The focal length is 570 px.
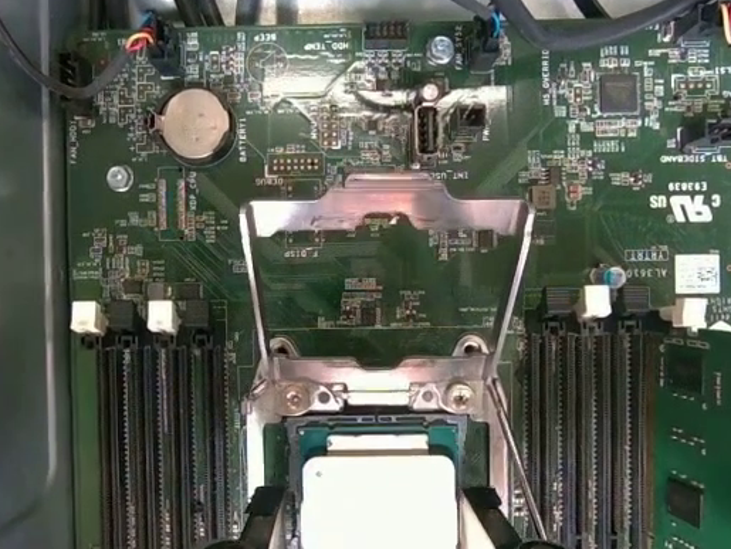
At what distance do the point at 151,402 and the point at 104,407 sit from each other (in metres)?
0.014

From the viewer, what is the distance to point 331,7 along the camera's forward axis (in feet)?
0.589

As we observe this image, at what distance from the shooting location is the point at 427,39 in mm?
166

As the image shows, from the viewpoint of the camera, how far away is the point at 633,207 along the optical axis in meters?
0.167

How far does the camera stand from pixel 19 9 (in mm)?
145

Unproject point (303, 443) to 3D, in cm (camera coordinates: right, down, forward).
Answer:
(-1.8, 4.8, 15.8)

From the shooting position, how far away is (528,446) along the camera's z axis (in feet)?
0.536

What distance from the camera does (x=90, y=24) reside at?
0.173 meters

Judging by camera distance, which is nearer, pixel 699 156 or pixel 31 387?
pixel 31 387

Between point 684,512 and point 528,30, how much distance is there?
131 millimetres

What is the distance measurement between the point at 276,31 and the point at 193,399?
11.0cm

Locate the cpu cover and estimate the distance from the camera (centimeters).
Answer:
[386, 203], 16.4 centimeters

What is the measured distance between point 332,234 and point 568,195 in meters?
0.069

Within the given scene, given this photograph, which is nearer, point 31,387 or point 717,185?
point 31,387

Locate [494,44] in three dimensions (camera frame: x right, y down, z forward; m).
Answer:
(0.034, -0.061, 0.153)

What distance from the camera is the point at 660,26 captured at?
0.168 m

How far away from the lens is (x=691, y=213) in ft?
0.550
